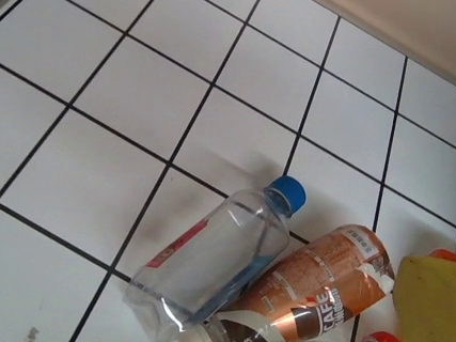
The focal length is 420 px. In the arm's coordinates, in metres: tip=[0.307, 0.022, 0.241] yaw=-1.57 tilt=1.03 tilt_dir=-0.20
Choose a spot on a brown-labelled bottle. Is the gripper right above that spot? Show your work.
Brown-labelled bottle: pixel (327, 285)
Going straight down, the gripper lands at: (79, 338)
Offset right in the image: about 0.159 m
Offset up in the image: about 0.034 m
Image right, in the arm's axes = (cos(yaw), sin(yaw)) = (cos(-1.57), sin(-1.57)) = (0.001, -1.000)
Image up, in the arm's axes = (-sin(yaw), cos(yaw)) = (1.000, 0.001)
Move = offset right * image right + offset up * image up = 0.159 * (0.001, -1.000) + 0.034 * (1.000, 0.001) = (0.034, -0.159) m
New position = tip + move = (0.307, 0.022) + (0.034, -0.159) = (0.341, -0.137) m
Length of the move = sqrt(0.034^2 + (-0.159)^2) = 0.163 m
Lined up (within 0.02 m)? 0.163 >= 0.02, so no
